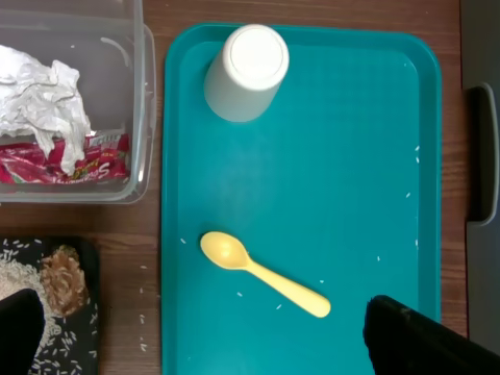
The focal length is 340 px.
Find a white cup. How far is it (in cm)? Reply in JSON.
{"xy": [247, 72], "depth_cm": 27.9}
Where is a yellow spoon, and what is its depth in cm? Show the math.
Location: (223, 249)
Edge pixels: (201, 238), (329, 304)
Size in the image = sqrt((329 - 201)^2 + (304 - 238)^2) = 144 px
Physical size: about 15.6 cm
Distance = focal length * physical size / size in the image = 340 * 15.6 / 144 = 36.8 cm
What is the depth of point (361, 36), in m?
0.368
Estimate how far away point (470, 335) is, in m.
0.387
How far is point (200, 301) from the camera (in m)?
0.358
